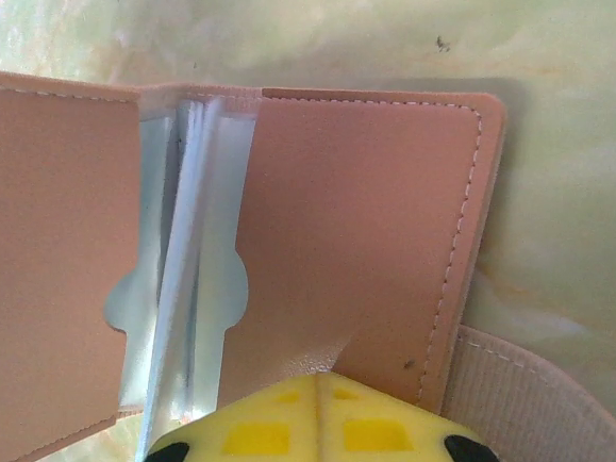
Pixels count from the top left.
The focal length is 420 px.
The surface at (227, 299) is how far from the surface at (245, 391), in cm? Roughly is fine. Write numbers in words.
Two centimetres

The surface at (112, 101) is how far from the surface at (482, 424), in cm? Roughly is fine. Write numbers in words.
Ten centimetres

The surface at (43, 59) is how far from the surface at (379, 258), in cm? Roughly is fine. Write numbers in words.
Twenty-two centimetres

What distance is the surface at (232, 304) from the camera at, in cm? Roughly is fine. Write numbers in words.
Eleven centimetres

